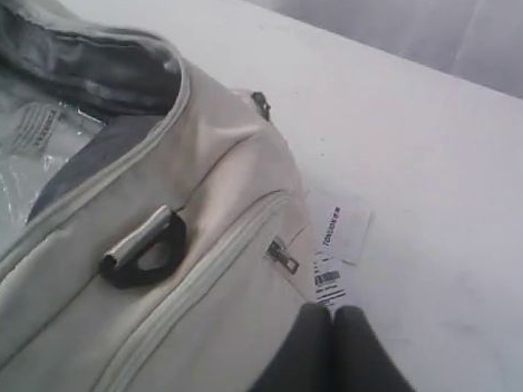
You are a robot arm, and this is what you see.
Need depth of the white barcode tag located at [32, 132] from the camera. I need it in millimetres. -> 426 mm
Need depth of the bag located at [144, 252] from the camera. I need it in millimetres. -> 281 mm
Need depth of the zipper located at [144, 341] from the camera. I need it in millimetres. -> 253 mm
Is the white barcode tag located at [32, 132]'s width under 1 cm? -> No
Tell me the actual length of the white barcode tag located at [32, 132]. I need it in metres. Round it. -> 0.04 m
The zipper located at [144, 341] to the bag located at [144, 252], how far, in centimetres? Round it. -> 5 cm
